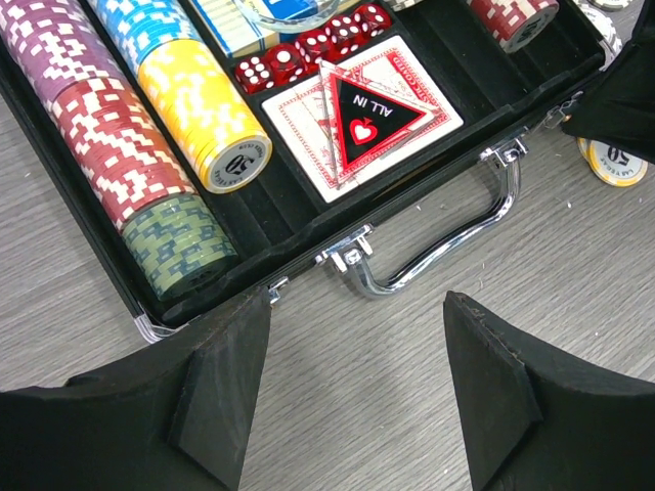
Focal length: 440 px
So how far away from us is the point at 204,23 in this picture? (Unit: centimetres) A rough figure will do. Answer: About 24 centimetres.
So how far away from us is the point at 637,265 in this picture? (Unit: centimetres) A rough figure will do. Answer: About 25 centimetres.
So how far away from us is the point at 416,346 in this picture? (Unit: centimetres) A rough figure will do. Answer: About 23 centimetres.
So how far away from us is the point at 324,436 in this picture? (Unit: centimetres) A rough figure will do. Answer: About 22 centimetres.
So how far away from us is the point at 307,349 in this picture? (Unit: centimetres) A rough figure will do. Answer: About 23 centimetres.
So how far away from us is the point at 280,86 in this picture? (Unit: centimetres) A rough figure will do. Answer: About 24 centimetres.
